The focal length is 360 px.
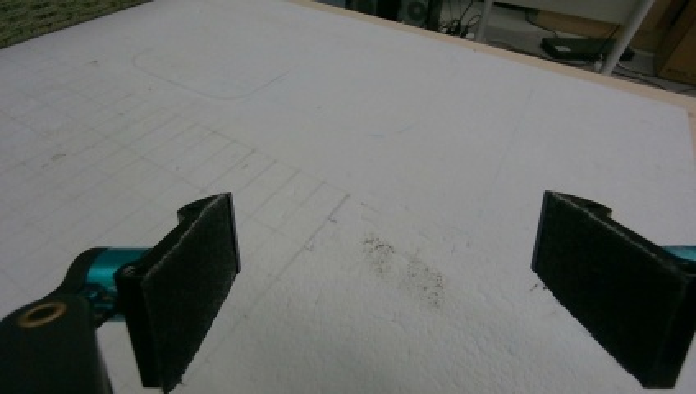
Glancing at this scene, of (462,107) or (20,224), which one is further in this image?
(462,107)

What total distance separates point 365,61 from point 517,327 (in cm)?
27.9

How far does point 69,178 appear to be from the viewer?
0.226m

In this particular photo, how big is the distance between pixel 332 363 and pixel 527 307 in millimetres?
100

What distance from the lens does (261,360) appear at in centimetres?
15.4

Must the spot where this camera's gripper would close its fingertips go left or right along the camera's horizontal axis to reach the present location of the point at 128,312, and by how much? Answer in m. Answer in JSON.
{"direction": "left", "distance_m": 0.046}

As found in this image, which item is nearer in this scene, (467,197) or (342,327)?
(342,327)

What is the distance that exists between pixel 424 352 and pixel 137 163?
21.4 cm

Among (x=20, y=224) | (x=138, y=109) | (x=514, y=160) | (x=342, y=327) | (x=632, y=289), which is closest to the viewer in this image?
(x=632, y=289)

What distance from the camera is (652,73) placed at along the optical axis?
1.776 metres

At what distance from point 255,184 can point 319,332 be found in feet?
0.348

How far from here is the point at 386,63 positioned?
1.161 feet

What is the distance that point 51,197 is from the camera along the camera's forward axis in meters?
0.214

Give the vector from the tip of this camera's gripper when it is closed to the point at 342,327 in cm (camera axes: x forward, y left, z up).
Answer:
(5.3, 1.1, -5.4)

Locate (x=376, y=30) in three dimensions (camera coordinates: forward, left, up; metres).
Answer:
(0.414, -0.034, 0.193)

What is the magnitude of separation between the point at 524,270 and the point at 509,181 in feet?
0.234

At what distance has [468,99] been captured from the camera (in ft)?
1.021

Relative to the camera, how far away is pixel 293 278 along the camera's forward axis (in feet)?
0.598

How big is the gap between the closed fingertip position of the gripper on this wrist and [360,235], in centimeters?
9.2

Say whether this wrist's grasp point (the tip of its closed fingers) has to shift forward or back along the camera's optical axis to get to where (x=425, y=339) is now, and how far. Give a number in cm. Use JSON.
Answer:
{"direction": "forward", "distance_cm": 5.0}

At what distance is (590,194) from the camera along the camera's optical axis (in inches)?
9.19

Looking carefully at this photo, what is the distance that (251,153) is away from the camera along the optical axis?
0.250 metres

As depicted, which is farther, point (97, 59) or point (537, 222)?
point (97, 59)

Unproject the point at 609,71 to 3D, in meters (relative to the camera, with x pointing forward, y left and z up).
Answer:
(1.560, -1.155, 0.551)

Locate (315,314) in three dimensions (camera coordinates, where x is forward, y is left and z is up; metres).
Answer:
(0.169, 0.015, -0.056)

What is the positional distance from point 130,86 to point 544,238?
339 mm

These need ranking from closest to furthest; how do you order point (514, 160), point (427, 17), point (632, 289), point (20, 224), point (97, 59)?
point (632, 289), point (20, 224), point (514, 160), point (97, 59), point (427, 17)
